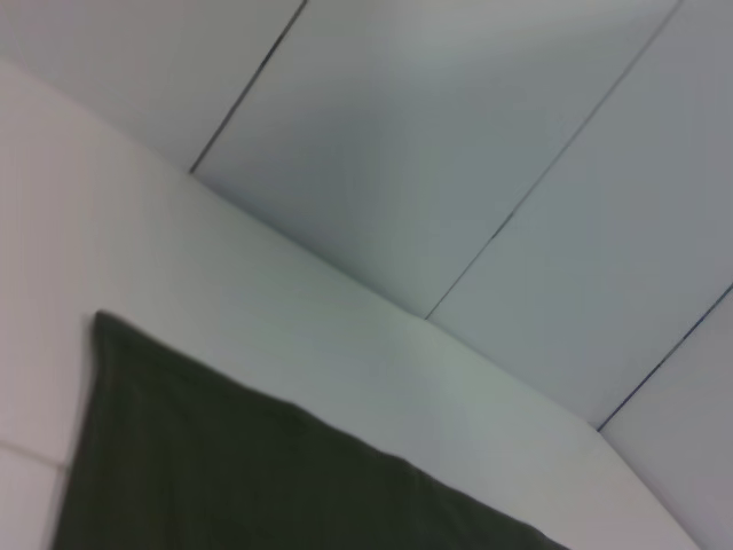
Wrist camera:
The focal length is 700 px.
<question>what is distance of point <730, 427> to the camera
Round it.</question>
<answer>about 97 centimetres</answer>
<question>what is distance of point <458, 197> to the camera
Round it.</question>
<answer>about 92 centimetres</answer>
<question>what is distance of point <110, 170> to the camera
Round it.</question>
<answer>about 65 centimetres</answer>
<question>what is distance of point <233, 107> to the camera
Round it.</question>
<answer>about 80 centimetres</answer>
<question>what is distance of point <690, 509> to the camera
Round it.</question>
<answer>about 97 centimetres</answer>
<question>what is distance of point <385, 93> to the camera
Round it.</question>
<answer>about 84 centimetres</answer>
